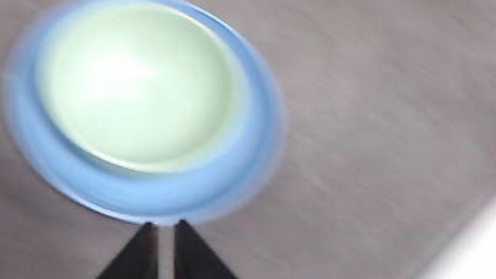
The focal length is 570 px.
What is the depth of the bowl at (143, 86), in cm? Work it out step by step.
Actual span ~ 21.0 cm
Edges: (6, 108), (277, 108)
Span in pixels = 277 - 6 = 271 px
Distance = focal length * actual span / span in pixels = 570 * 21.0 / 271 = 44.2 cm
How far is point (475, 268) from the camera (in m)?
0.410
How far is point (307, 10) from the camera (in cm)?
52.7
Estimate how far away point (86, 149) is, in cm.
38.8
